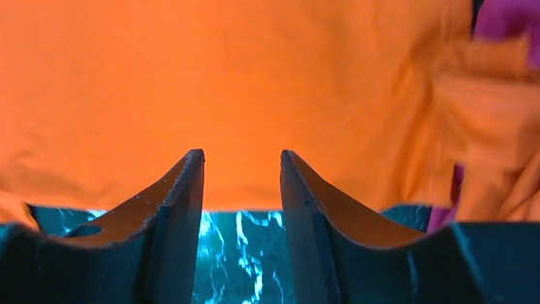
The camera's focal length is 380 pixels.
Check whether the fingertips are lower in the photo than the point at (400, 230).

no

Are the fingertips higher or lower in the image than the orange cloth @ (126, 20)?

lower

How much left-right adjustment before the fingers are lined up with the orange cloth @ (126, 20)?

8.8 cm to the left

